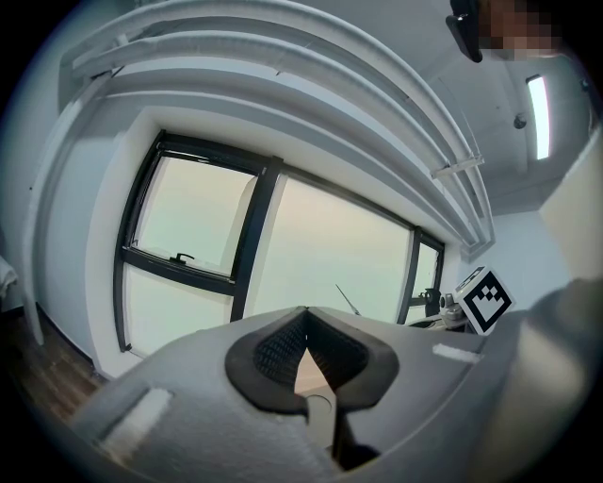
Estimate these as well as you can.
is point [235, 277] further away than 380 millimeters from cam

yep

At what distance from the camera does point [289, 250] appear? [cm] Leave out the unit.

98.4

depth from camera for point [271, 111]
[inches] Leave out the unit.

25.2

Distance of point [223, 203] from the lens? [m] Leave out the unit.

0.839

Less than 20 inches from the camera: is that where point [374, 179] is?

nope

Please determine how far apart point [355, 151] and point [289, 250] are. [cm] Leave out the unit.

80.4

